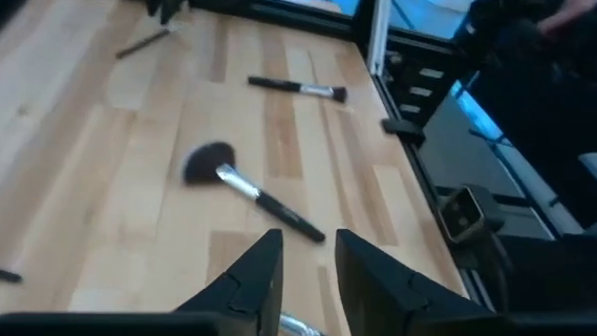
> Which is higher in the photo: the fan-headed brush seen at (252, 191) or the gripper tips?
the fan-headed brush seen at (252, 191)
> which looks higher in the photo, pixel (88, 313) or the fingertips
the fingertips
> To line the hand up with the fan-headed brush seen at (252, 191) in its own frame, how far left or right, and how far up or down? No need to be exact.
left 4 cm and down 6 cm
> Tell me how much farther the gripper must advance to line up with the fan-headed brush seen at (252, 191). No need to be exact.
20 cm
